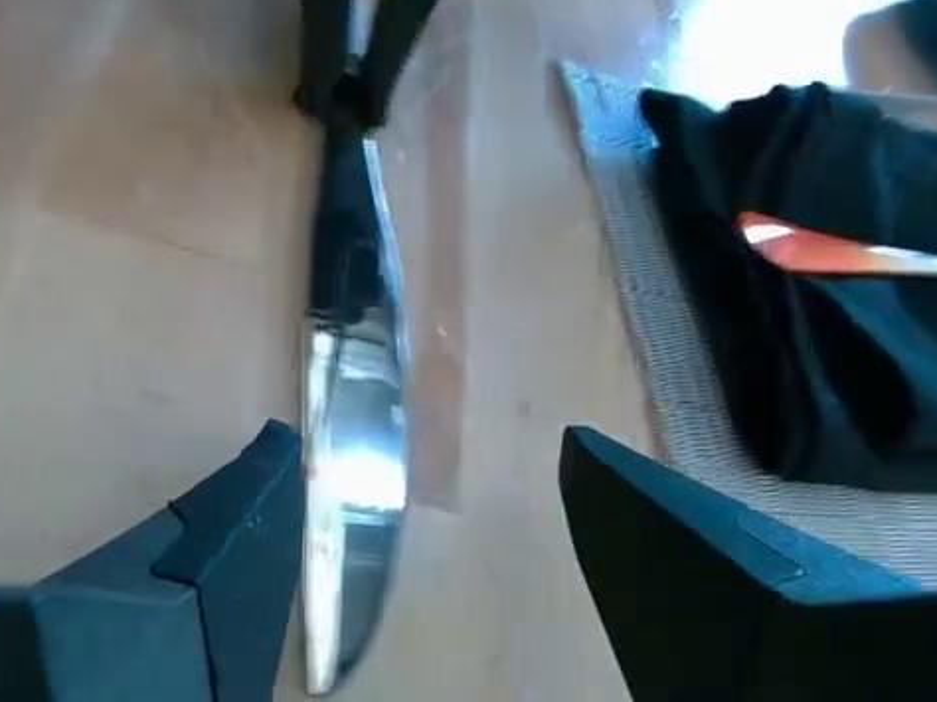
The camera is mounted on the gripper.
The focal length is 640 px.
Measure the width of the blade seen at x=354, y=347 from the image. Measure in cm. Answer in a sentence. The breadth of the blade seen at x=354, y=347 is about 1.8 cm.
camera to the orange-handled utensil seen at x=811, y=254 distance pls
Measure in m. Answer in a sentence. The range from the camera to the orange-handled utensil seen at x=811, y=254 is 0.170 m.
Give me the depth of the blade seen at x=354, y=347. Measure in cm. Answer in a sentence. In camera coordinates, the blade seen at x=354, y=347 has a depth of 12.1 cm.
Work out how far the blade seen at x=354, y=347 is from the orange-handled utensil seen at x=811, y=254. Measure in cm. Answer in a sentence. A string stretched from the blade seen at x=354, y=347 to the orange-handled utensil seen at x=811, y=254 would measure 13.2 cm.
